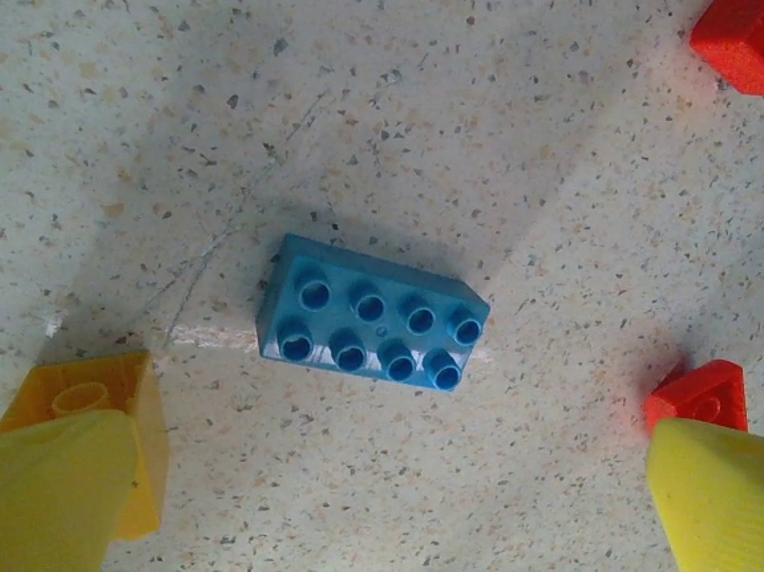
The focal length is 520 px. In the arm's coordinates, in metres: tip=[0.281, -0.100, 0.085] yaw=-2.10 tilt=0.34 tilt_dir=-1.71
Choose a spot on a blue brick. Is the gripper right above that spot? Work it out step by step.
Blue brick: at (344, 312)
Spot straight below the gripper: (327, 312)
Offset right in the image: about 0.005 m
Offset up in the image: about -0.001 m
Image right, in the arm's axes = (cos(yaw), sin(yaw)) = (cos(-2.10), sin(-2.10)) = (-0.505, -0.863)
Image up, in the arm's axes = (-sin(yaw), cos(yaw)) = (0.863, -0.505)
Move = offset right * image right + offset up * image up = 0.005 * (-0.505, -0.863) + (-0.001) * (0.863, -0.505) = (-0.003, -0.004) m
Goal = tip + move = (0.281, -0.100) + (-0.003, -0.004) = (0.278, -0.104) m
Length of the move = sqrt((-0.003)^2 + (-0.004)^2) = 0.005 m
Lined up (within 0.02 m)? 0.005 < 0.02, so yes
